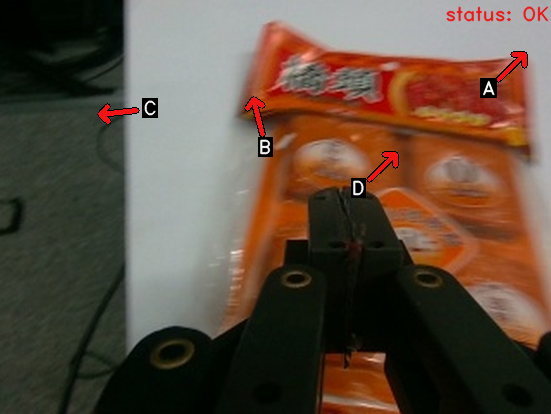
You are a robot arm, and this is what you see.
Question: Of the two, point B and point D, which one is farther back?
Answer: point B

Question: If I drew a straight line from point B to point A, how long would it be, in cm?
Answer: 24.8 cm

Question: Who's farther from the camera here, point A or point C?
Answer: point C

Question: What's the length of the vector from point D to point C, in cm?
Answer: 130.9 cm

